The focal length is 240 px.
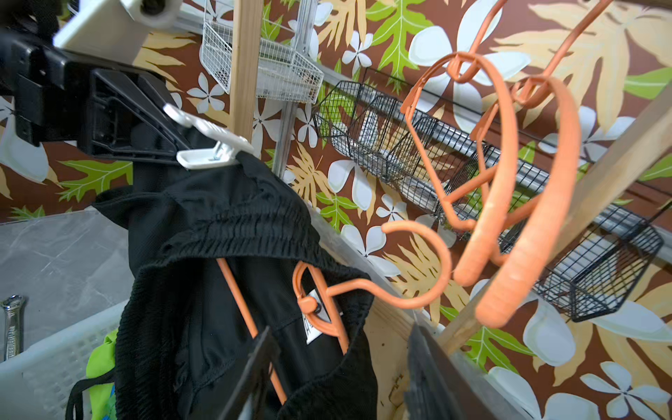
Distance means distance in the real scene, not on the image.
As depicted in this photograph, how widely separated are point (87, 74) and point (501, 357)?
2.507ft

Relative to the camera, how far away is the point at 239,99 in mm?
454

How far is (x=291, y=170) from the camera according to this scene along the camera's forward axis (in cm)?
92.3

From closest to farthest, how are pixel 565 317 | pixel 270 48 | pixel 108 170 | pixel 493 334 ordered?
pixel 565 317
pixel 493 334
pixel 108 170
pixel 270 48

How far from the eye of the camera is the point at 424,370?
80 millimetres

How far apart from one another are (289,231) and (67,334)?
0.329 m

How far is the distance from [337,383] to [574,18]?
0.556 m

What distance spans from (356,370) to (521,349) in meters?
0.529

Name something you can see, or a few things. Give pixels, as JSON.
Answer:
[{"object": "orange hanger", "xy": [364, 287]}]

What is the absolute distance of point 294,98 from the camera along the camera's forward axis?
63.7cm

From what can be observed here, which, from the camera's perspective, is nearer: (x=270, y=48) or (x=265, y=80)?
(x=265, y=80)

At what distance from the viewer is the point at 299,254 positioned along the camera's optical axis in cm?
15.4

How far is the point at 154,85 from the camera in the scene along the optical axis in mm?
201

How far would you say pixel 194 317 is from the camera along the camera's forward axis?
246 mm

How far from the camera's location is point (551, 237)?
0.109 metres

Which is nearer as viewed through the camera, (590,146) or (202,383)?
(202,383)

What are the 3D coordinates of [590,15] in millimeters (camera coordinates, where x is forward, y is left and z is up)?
(177, -193, 136)

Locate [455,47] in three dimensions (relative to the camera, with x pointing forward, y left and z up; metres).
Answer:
(0.465, -0.240, 0.297)
